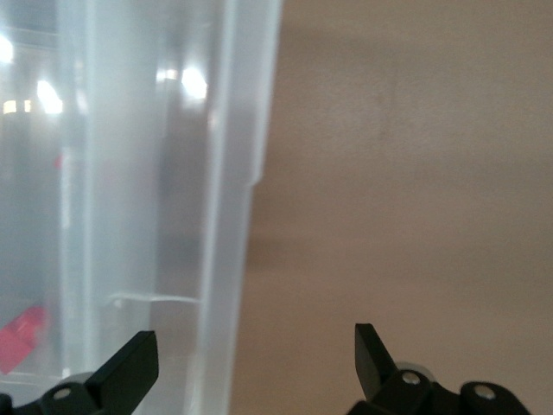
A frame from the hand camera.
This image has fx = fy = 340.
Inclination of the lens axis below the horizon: 78 deg
